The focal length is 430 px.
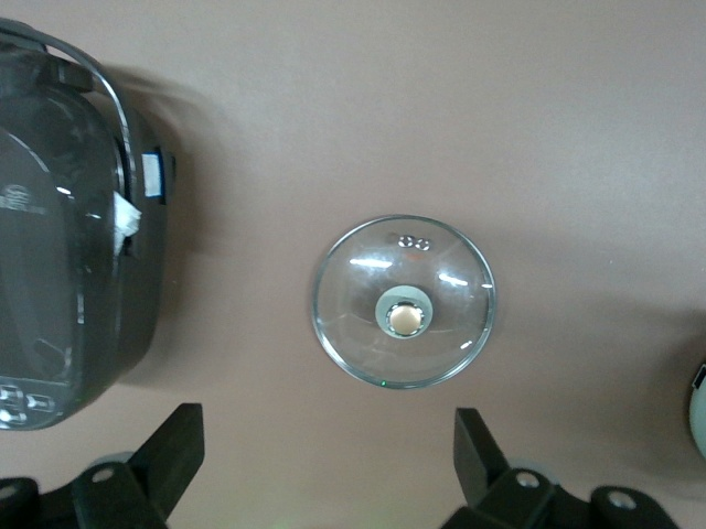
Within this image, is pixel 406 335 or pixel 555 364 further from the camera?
pixel 555 364

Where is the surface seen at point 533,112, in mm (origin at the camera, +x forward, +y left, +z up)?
(510, -212, 188)

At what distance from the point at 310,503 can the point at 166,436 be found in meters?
0.604

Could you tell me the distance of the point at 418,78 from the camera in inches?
19.88

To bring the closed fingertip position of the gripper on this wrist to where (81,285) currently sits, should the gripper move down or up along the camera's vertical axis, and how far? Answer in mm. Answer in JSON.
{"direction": "up", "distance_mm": 48}

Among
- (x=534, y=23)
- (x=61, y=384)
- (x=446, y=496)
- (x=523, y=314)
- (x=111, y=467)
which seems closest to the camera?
(x=111, y=467)

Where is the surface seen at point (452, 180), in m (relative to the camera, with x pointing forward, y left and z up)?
(0.531, -0.120, 0.111)

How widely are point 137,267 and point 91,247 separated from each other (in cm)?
7.1

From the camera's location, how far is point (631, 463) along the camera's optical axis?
61.0cm

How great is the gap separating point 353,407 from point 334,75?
439 mm

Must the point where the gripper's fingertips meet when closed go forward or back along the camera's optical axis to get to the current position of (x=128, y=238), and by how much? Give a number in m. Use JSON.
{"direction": "forward", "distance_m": 0.246}

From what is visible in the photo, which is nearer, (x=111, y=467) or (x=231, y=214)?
(x=111, y=467)

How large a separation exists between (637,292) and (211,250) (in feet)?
1.840

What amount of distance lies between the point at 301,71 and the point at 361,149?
0.378 ft

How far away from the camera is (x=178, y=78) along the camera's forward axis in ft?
1.682

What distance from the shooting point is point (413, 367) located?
0.586 m

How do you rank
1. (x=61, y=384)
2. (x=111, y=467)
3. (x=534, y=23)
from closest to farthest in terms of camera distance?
1. (x=111, y=467)
2. (x=61, y=384)
3. (x=534, y=23)

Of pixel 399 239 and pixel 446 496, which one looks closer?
pixel 399 239

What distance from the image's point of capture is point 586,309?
0.562 meters

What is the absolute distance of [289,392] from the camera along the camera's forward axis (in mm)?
605

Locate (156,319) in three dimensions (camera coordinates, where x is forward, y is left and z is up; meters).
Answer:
(0.531, 0.250, -0.062)

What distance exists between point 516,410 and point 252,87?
55.3 cm

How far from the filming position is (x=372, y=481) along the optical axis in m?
0.633

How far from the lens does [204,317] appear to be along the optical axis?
584 millimetres

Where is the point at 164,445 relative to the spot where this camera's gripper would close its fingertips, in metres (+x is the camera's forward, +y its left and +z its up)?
(-0.044, 0.044, 0.012)

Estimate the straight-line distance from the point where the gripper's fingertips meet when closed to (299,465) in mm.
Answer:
526

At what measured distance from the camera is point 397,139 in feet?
1.711
